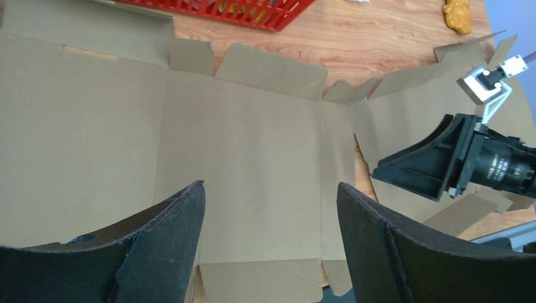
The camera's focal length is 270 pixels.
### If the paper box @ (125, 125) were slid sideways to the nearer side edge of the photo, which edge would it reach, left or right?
left

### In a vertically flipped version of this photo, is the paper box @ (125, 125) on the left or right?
left

